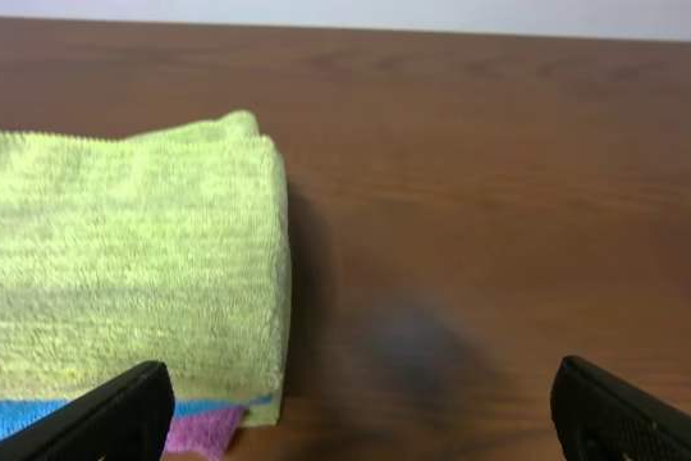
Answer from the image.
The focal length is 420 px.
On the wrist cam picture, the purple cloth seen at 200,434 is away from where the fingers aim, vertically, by 11 cm down.
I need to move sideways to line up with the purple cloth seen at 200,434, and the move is 8 cm to the left.
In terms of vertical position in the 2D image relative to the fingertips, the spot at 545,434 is further down.
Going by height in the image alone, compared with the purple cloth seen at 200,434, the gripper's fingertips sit higher.
